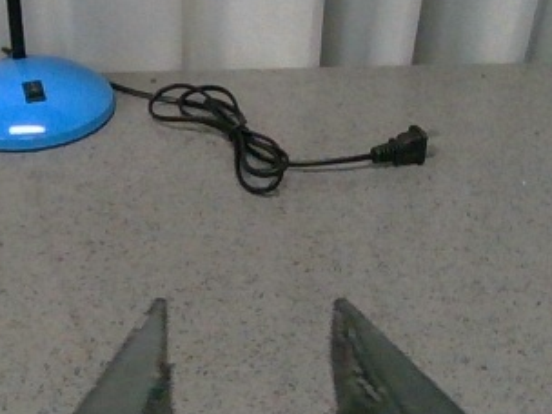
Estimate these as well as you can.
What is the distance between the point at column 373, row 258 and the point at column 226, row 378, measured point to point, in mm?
about 132mm
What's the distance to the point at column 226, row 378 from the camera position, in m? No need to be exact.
about 0.36m
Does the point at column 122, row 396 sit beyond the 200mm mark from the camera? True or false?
false
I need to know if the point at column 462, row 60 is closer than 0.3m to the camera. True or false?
false
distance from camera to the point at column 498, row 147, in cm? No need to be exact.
about 58cm
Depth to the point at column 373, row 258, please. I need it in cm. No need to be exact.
about 45cm
